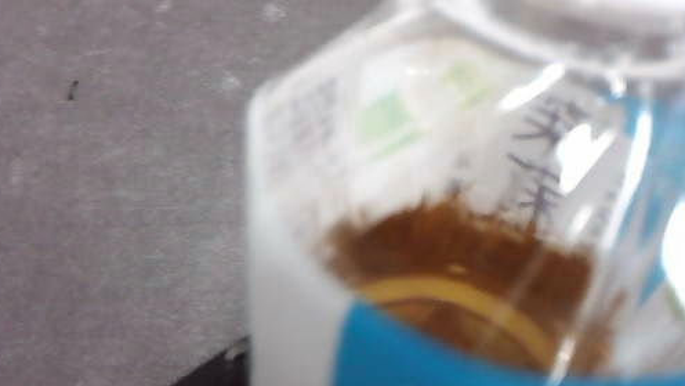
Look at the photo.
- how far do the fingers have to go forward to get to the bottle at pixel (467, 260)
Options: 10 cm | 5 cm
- 10 cm
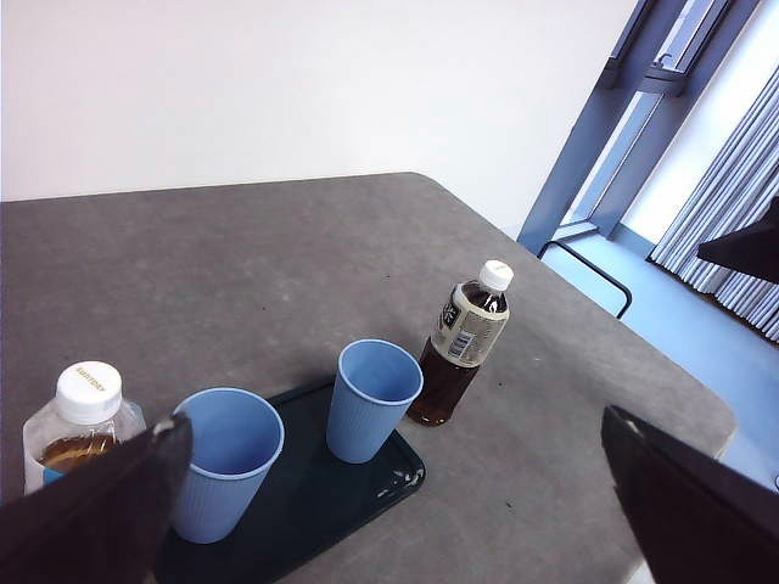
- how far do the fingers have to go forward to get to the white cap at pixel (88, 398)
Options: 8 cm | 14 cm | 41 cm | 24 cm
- 14 cm
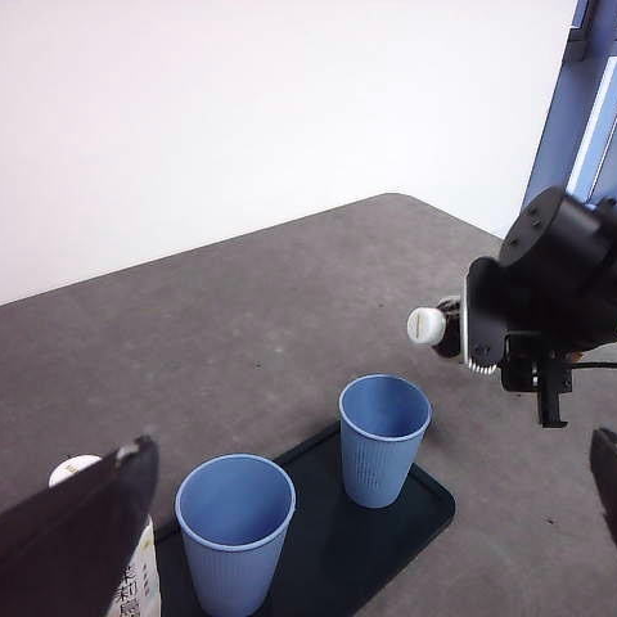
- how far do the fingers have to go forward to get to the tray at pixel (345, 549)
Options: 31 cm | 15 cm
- 31 cm
